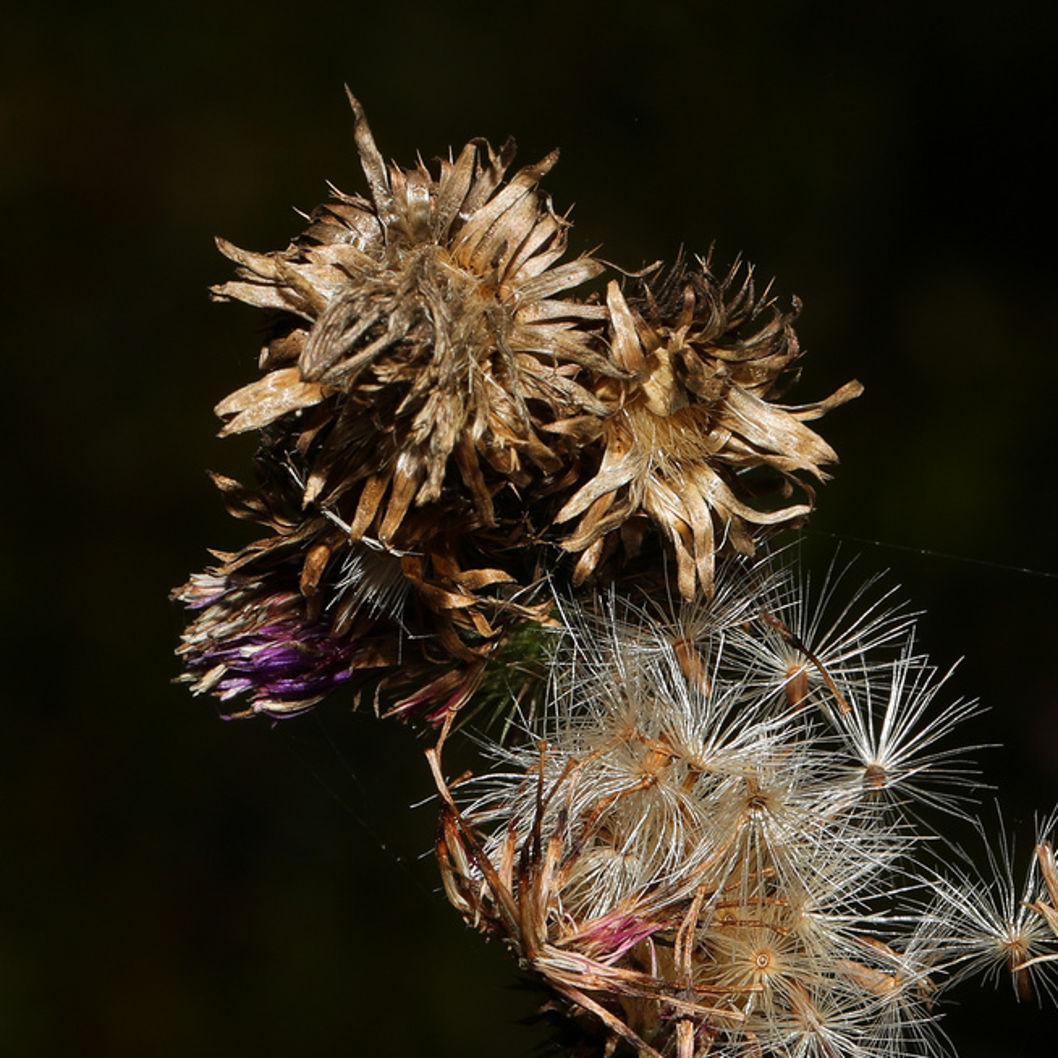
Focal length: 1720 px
Check whether the dried flower head near (421,338) measures more than 10 mm from side to side. Reply YES or NO.
=> YES
